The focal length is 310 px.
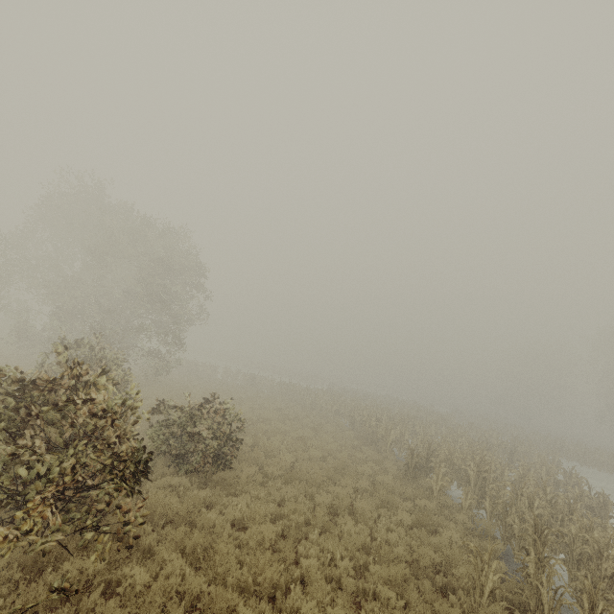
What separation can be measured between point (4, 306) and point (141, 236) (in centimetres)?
1366

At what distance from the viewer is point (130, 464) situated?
536 cm

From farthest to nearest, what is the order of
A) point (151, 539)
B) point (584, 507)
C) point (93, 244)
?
point (93, 244)
point (584, 507)
point (151, 539)

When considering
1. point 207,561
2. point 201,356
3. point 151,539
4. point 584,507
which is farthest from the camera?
point 201,356

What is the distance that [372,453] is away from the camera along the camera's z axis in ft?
52.5

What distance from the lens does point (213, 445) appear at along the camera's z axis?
1013 cm

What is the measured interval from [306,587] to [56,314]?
2473 cm

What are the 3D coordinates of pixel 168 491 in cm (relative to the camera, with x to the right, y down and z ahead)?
(-371, 495, 823)

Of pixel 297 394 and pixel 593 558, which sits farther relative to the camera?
pixel 297 394

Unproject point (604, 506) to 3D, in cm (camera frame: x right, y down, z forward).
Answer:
(1233, 824, 1271)

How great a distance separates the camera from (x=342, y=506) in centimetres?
956

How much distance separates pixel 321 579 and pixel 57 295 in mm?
24896

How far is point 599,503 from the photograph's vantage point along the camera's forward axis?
12.9 meters

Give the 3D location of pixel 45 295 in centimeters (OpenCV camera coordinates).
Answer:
(-1808, -76, 2123)

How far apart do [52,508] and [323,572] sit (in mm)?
5425

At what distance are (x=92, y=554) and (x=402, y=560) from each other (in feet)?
22.6

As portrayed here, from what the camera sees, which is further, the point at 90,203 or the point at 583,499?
the point at 90,203

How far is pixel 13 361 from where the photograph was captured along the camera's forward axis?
67.2 ft

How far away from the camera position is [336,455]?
1484 centimetres

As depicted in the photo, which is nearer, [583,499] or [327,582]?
[327,582]

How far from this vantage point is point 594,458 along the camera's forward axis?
27.9 metres

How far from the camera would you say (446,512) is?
34.9 ft
